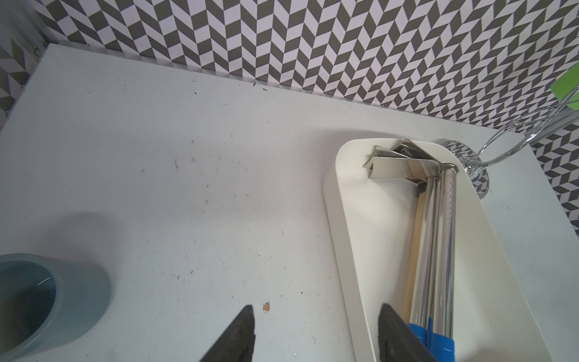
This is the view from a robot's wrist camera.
Input: Camera-to-grey-blue cup at pixel (71, 300) range? In mm, please.
Output: The grey-blue cup at pixel (71, 300) appears at a camera distance of 170 millimetres.
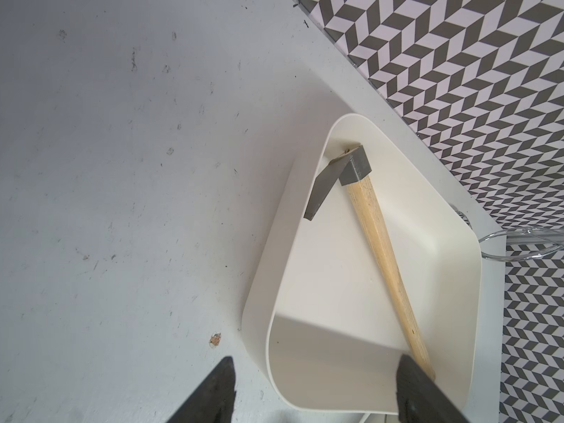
Input: Camera-to-pixel (206, 325) range? In mm, please.
Output: Pixel (206, 325) appears at a camera distance of 225 millimetres.
